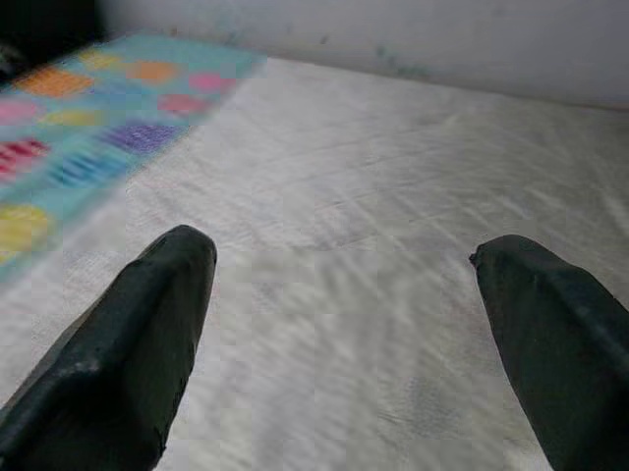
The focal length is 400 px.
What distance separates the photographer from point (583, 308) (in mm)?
67

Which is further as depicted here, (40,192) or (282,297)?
(40,192)

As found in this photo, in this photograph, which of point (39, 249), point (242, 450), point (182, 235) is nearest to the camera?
point (182, 235)

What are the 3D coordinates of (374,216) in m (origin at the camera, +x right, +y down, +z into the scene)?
(0.110, -0.029, 0.703)

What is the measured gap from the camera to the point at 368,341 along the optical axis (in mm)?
505

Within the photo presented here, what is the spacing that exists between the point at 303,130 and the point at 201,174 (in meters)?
0.285

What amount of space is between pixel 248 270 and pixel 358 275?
162 mm

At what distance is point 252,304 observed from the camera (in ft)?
1.761

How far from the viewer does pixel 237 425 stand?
415 millimetres

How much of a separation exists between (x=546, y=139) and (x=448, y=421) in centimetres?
85.1

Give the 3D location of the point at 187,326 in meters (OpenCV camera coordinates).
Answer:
(-0.025, 0.019, 0.081)

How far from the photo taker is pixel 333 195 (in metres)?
0.743

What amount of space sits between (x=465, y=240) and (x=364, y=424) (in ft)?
1.236

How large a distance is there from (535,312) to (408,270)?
0.542 meters

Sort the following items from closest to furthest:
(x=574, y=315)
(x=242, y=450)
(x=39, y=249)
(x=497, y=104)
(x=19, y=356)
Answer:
(x=574, y=315)
(x=242, y=450)
(x=19, y=356)
(x=39, y=249)
(x=497, y=104)

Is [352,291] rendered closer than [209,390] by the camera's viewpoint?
No

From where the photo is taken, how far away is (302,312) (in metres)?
0.532

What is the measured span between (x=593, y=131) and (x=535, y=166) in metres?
0.323

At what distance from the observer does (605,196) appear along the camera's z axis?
82.8 centimetres

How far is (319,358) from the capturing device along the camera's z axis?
1.578 feet

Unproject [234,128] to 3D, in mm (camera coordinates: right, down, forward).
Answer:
(-180, -242, 917)

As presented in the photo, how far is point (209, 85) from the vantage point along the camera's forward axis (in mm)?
1078

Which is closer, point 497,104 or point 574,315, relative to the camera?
point 574,315
